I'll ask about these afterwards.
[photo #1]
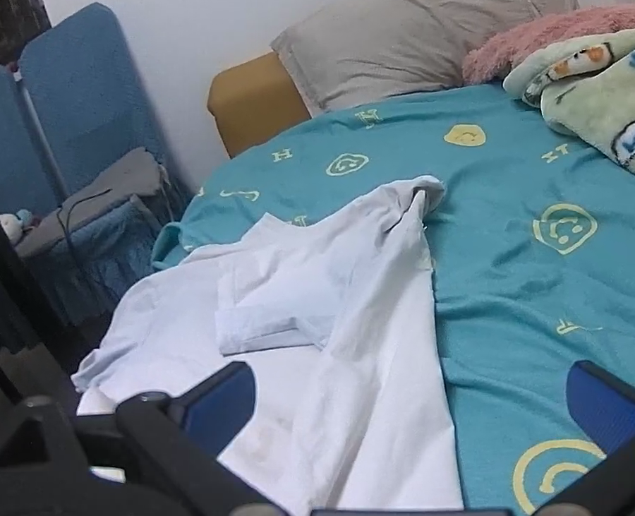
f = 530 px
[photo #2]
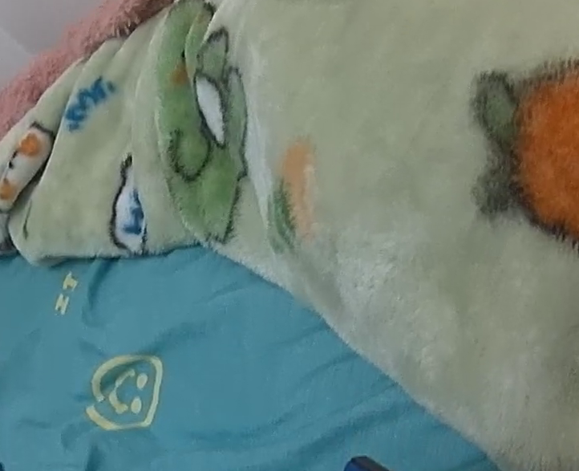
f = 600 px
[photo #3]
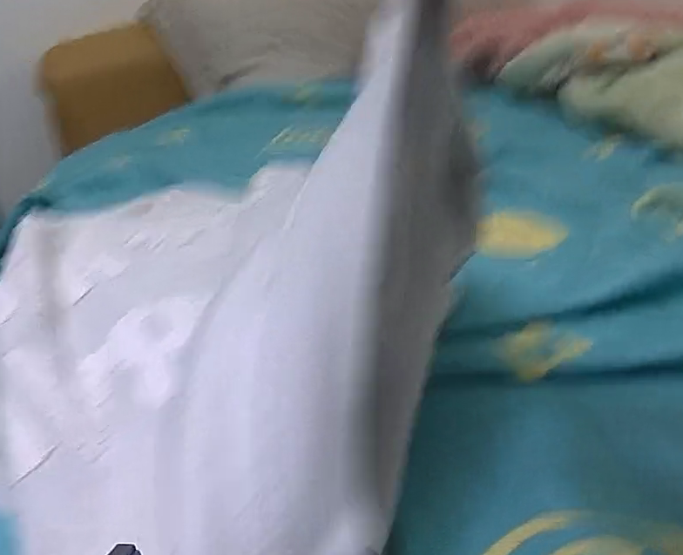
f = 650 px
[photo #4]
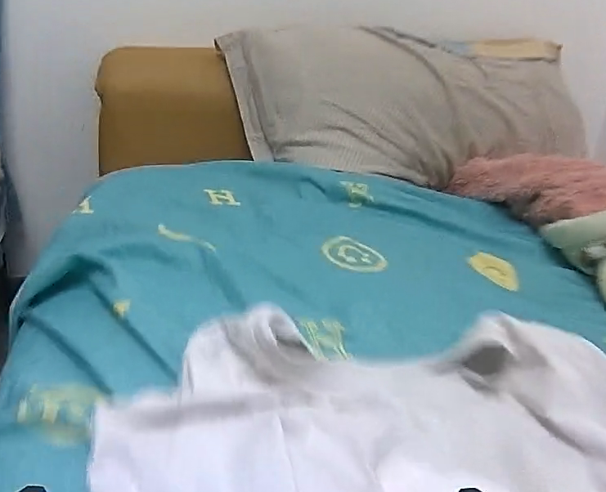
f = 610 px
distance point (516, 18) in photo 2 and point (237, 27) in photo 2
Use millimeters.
210
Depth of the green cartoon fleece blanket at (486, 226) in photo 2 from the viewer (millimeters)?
170
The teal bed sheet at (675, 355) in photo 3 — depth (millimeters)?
297
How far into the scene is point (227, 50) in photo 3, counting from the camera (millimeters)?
999
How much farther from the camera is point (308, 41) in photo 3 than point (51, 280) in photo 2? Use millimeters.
396
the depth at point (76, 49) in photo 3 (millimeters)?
1069
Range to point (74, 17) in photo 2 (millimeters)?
1021
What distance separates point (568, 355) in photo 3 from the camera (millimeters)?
309
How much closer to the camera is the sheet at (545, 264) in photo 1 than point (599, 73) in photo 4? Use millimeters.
768
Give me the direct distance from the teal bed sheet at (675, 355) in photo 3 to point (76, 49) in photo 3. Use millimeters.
1104
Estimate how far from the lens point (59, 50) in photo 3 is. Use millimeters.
1074
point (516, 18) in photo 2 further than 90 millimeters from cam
yes
